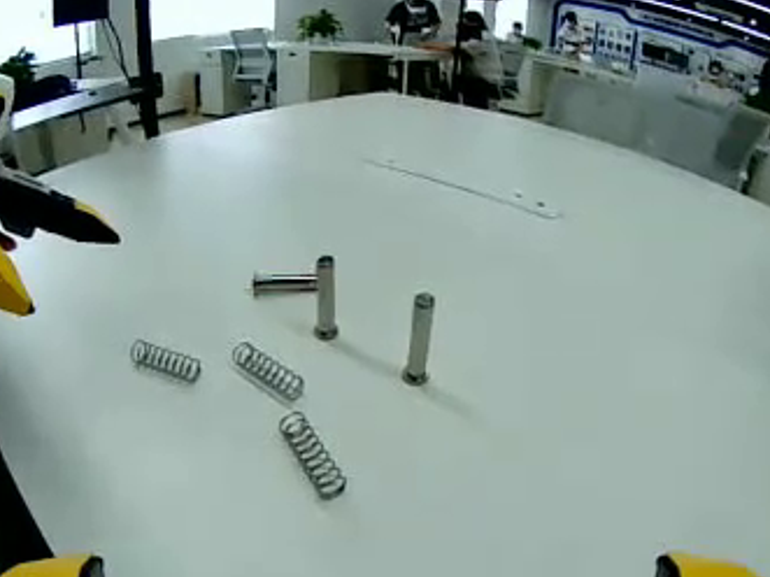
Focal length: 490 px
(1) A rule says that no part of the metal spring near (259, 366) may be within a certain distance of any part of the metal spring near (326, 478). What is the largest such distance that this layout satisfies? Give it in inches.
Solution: 1.0 inches
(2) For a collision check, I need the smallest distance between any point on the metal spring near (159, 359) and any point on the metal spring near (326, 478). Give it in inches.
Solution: 2.9 inches
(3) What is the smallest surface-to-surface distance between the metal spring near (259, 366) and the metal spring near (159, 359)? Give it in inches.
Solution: 0.9 inches
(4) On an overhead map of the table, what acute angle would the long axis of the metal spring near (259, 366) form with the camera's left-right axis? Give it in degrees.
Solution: 37°
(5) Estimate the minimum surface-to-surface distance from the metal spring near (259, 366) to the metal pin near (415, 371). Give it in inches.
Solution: 2.5 inches
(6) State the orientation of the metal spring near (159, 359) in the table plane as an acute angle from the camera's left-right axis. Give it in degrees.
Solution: 17°
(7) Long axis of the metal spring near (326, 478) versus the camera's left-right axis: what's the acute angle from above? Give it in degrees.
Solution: 58°
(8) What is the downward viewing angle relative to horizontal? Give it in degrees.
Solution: 31°
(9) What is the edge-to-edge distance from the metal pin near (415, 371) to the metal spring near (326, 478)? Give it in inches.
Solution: 3.0 inches
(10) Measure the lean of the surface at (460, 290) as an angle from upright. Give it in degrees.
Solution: 90°
